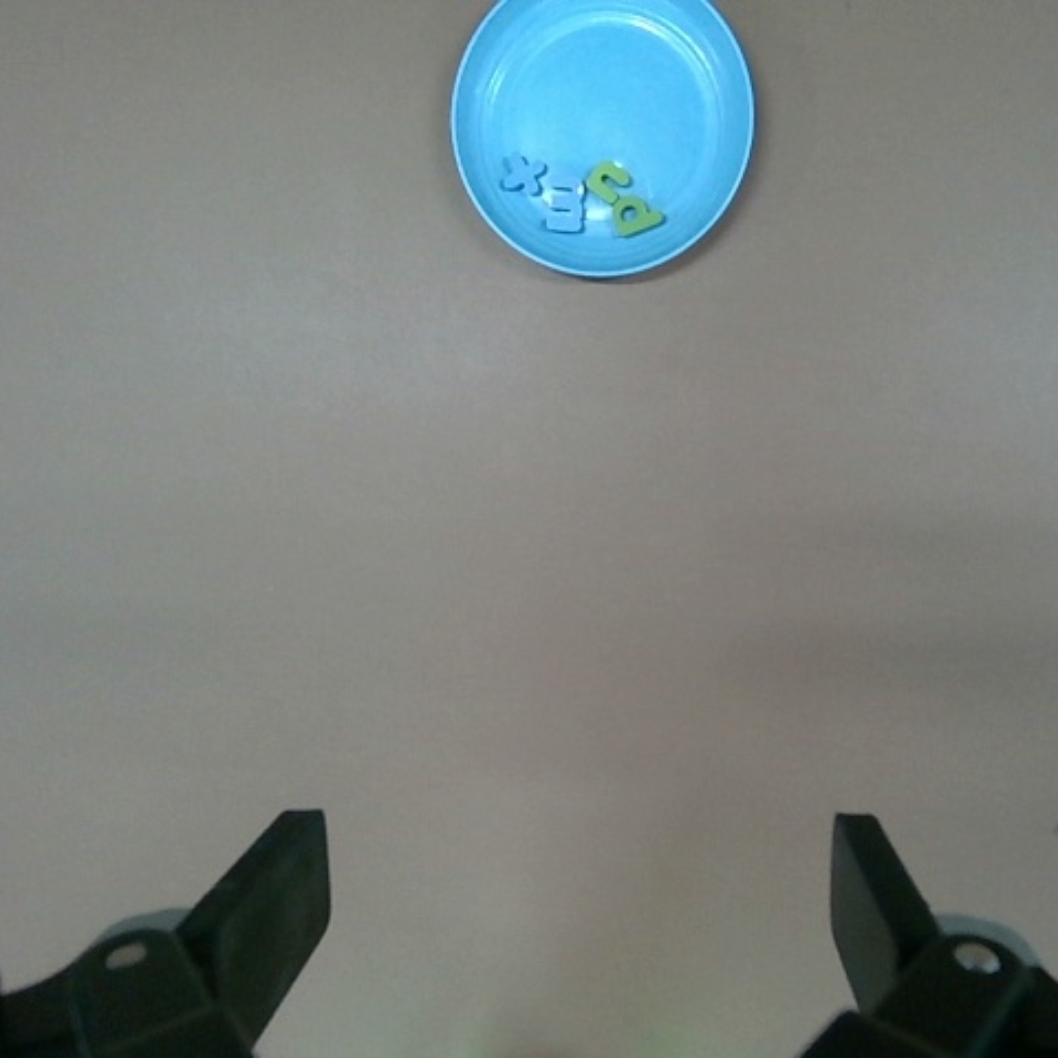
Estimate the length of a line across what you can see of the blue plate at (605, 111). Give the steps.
Physical size ≈ 19.8 cm
Edge pixels: (452, 138), (752, 138)
Size in the image = 752 - 452 = 300 px
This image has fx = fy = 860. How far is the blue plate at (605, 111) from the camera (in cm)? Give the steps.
Distance = focal length · physical size / size in the image = 860 · 19.8 / 300 = 56.8 cm
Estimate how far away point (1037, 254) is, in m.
0.58
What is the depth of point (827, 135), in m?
0.58
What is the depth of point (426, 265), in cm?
60.0
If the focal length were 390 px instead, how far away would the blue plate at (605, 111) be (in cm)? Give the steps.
Distance = focal length · physical size / size in the image = 390 · 19.8 / 300 = 25.7 cm
